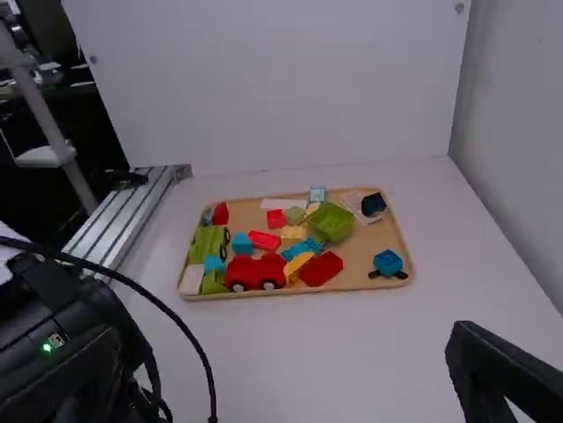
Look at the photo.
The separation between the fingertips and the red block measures 44.7 centimetres.
